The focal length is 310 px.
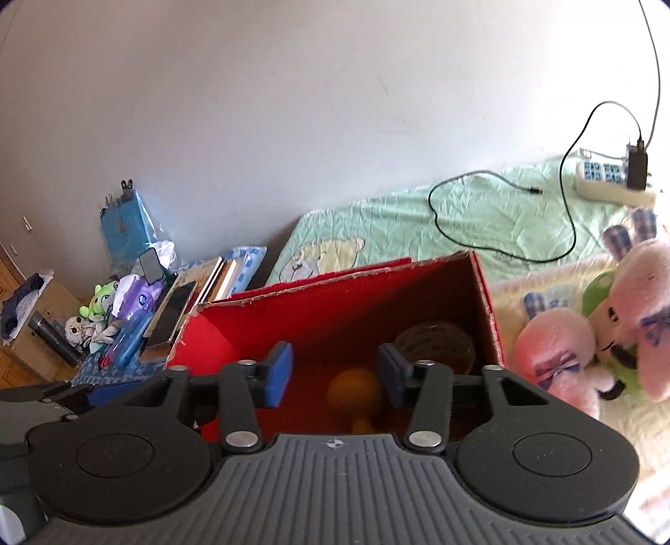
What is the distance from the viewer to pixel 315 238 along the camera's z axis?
621 mm

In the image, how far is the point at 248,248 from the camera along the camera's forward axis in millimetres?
725

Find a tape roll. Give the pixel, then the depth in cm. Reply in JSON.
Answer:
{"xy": [436, 342], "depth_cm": 29.8}

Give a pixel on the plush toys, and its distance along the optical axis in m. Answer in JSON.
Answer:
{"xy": [589, 340], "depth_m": 0.197}

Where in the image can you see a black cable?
[535,190]

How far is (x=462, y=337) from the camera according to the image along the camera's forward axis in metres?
0.267

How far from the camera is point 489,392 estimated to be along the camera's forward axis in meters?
0.071

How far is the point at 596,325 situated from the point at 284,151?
2.068ft

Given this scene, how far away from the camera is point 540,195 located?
456 millimetres

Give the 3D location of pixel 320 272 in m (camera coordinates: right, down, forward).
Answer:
(-0.029, 0.002, 0.526)

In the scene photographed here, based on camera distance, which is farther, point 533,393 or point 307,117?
point 307,117

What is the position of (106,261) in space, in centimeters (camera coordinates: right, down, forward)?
(-91.5, -3.7, 98.5)

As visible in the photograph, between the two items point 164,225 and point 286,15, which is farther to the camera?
point 164,225

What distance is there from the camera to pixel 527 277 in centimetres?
34.2

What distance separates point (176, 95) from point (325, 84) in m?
0.357

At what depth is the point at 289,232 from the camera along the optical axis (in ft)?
2.531

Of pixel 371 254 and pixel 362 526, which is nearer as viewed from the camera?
pixel 362 526

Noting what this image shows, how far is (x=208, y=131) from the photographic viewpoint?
2.038 ft

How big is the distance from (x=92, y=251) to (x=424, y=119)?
1.259 metres

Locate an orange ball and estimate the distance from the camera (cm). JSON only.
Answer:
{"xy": [354, 388], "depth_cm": 27.0}

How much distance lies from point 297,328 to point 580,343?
277mm
